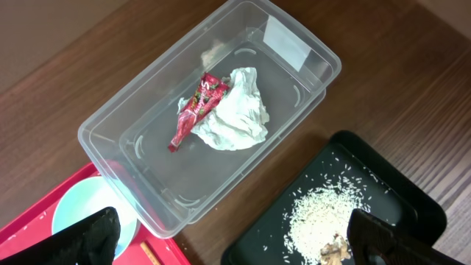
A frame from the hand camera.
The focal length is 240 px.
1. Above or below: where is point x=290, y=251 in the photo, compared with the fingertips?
below
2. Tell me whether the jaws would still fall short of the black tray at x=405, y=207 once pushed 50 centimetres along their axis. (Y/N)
N
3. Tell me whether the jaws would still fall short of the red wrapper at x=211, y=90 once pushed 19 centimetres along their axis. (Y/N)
Y
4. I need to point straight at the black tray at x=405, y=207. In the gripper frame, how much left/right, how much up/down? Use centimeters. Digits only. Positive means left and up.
[-26.1, -18.3]
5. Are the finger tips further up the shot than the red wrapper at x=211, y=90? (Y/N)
N
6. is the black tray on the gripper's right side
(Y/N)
Y
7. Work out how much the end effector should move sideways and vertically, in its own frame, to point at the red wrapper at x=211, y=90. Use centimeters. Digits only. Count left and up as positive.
[+3.7, -2.7]
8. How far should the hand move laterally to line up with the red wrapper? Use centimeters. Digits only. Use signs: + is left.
+3.7
